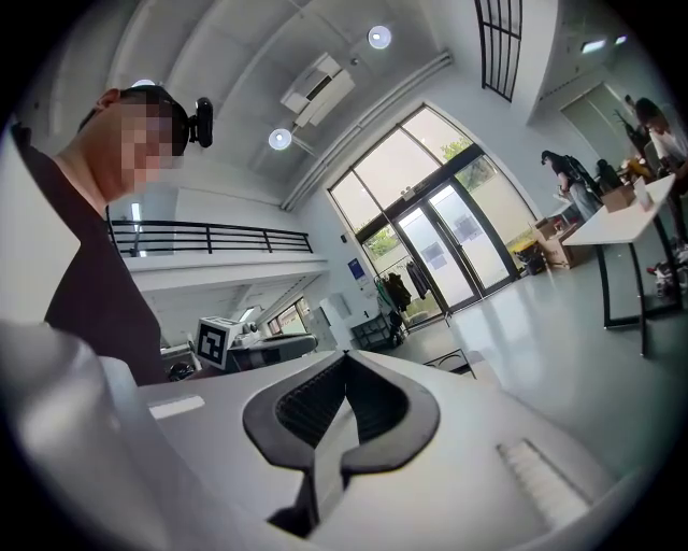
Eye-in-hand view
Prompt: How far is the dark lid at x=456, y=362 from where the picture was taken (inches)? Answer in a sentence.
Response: Along the camera's viewing axis, the dark lid at x=456, y=362 is 16.9 in out.

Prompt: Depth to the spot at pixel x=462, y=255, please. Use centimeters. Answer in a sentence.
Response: The camera is separated from the spot at pixel x=462, y=255 by 283.5 cm.

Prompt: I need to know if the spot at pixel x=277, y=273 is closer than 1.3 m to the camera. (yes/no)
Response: no

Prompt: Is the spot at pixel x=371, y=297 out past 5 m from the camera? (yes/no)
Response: no

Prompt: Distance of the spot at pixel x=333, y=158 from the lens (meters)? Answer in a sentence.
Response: The distance between the lens and the spot at pixel x=333, y=158 is 3.791 m.

